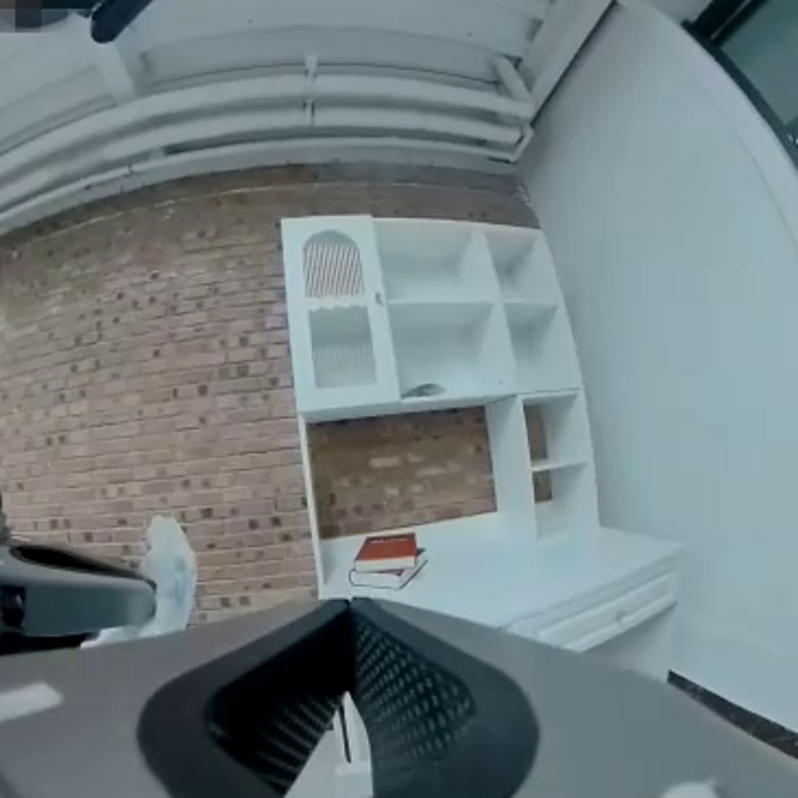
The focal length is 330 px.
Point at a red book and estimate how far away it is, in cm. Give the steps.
Location: (382, 552)
Edge pixels: (355, 556), (418, 551)
Apparent size = √((418 − 355)² + (556 − 551)²) = 63 px
Actual size ≈ 17.7 cm
Depth = focal length × actual size ÷ apparent size = 330 × 17.7 ÷ 63 = 92.7 cm
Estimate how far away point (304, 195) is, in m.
1.290
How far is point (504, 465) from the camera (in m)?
1.116
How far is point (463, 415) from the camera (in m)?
1.291
